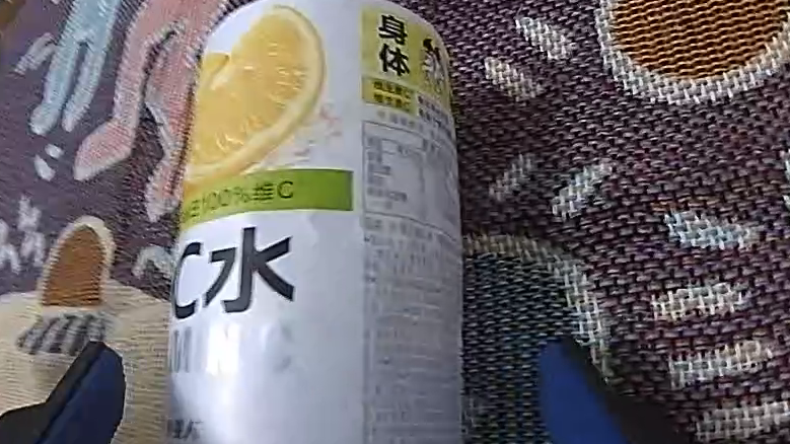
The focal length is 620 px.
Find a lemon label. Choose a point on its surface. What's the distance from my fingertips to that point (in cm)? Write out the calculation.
Where the fingertips would meet: at (330, 346), depth ≈ 12.9 cm
Lemon label: at (316, 293), depth ≈ 10.4 cm
Forward = object depth − fingertip depth = 10.4 − 12.9 = -2.5 cm
Right of the fingertips ≈ -0.2 cm
Down from the fingertips ≈ -1.7 cm
Total distance = √(forward² + right² + down²) = √((-2.5)² + (-0.2)² + (-1.7)²) = 3.0 cm
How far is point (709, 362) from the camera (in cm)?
10.4
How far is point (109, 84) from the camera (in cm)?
32.7
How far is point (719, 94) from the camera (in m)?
0.12
